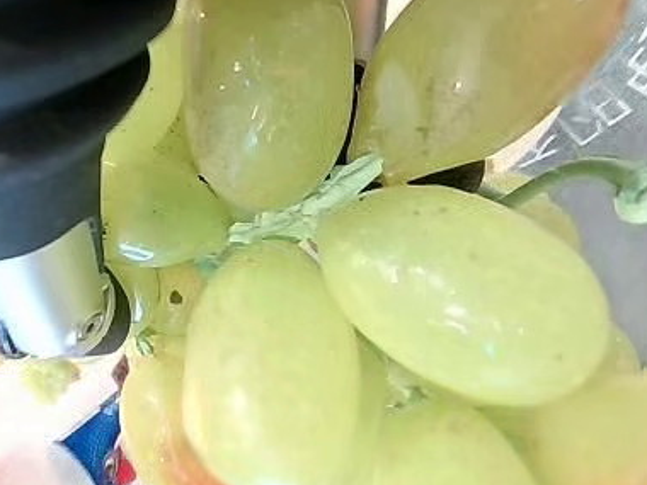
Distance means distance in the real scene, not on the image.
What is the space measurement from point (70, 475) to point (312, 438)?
36.3 centimetres

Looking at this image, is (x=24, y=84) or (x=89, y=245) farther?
(x=89, y=245)

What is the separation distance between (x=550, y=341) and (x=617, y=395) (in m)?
0.016

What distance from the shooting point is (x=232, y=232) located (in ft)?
0.308

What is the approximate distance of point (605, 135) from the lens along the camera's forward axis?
0.256 m

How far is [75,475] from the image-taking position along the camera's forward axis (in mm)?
372

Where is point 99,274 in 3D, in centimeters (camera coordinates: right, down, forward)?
(-3.3, 0.5, 7.8)

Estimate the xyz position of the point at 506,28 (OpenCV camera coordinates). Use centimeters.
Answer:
(2.5, -3.0, 7.6)

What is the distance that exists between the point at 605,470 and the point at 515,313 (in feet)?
0.087

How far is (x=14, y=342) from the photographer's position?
7.4 centimetres

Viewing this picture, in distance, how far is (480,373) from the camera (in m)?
0.080

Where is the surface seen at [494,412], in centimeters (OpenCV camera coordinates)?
(2.7, 2.7, 8.9)

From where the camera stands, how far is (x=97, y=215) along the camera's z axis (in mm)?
70

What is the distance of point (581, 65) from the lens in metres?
0.082

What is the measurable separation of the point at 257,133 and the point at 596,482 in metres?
0.071

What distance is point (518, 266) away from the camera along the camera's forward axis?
80mm

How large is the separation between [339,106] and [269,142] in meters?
0.013

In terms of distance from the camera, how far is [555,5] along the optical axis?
74 millimetres

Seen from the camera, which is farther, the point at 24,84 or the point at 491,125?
the point at 491,125

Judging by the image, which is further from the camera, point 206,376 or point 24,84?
point 206,376
